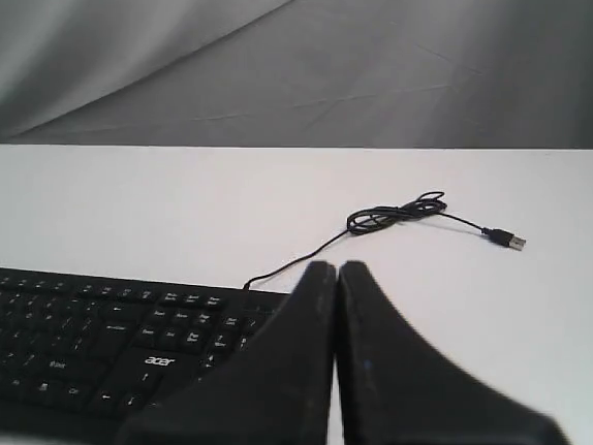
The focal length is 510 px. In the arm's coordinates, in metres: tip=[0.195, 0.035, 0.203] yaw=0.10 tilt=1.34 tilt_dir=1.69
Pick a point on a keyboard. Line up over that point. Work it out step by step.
Keyboard: pixel (95, 347)
Going straight down, the gripper lands: below the picture
Offset right in the picture ≈ -0.195 m
Offset up in the picture ≈ 0.174 m
Picture right, in the arm's axes = (cos(yaw), sin(yaw)) = (cos(0.10), sin(0.10)) = (0.995, 0.100)
Picture up, in the arm's axes = (-sin(yaw), cos(yaw)) = (-0.100, 0.995)
Move = offset right × picture right + offset up × picture up = -0.195 × (0.995, 0.100) + 0.174 × (-0.100, 0.995) = (-0.211, 0.154) m
Goal = tip + move = (0.195, 0.035) + (-0.211, 0.154) = (-0.016, 0.189) m
Length of the move = √((-0.211)² + 0.154²) = 0.261 m
Lined up before moving (within 0.02 m)? 0.261 ≥ 0.02, so no
